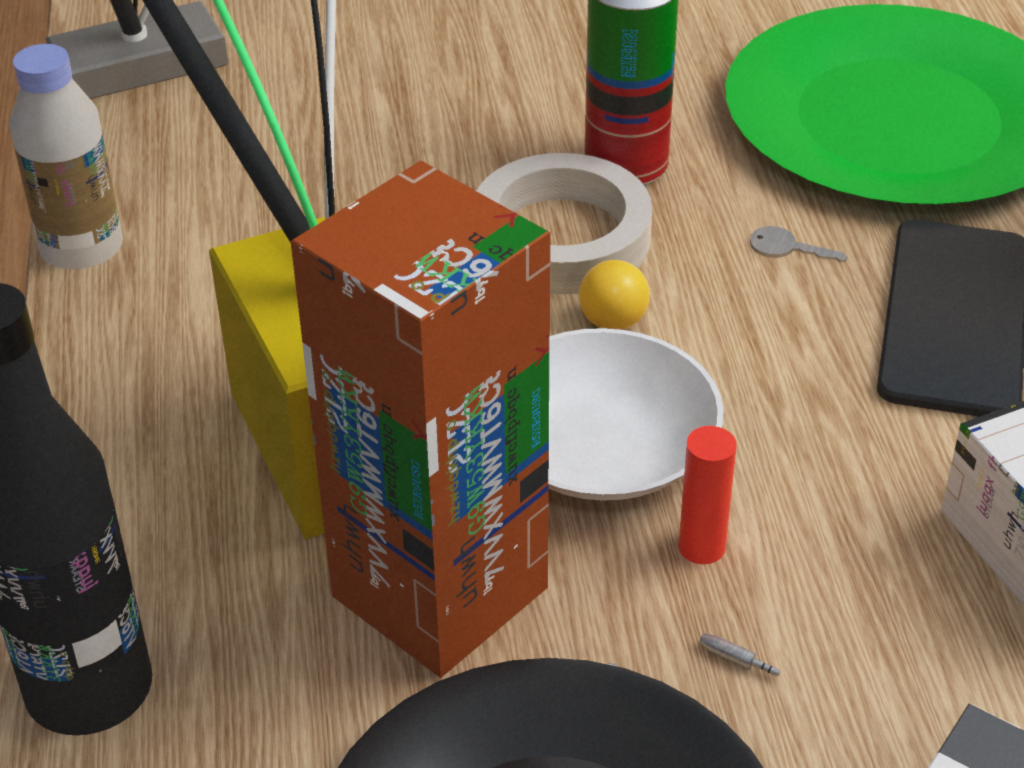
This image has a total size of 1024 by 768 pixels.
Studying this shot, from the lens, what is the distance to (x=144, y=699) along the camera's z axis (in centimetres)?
83.9

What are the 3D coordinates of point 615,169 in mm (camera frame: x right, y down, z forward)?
(63, -131, 1099)

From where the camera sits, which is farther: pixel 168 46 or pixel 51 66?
pixel 168 46

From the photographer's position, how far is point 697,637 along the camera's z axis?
863mm

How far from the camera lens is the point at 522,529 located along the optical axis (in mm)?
838

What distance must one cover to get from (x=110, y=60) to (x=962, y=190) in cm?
55.5

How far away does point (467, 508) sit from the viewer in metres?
0.79

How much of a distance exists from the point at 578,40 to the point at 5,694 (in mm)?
626

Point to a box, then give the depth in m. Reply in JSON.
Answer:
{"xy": [429, 408], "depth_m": 0.729}

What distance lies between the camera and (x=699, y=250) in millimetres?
1079

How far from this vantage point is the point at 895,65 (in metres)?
1.22

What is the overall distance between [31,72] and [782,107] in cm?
47.6

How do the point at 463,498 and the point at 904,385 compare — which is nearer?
the point at 463,498

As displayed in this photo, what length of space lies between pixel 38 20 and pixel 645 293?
68.08 inches

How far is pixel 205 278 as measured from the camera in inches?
41.89

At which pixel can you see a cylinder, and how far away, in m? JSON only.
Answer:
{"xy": [706, 494], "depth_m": 0.863}

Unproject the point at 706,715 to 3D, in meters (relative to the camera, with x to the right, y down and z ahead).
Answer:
(0.087, 0.148, 0.807)

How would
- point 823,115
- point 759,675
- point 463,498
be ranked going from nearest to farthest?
1. point 463,498
2. point 759,675
3. point 823,115

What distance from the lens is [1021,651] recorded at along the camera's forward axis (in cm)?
85.5
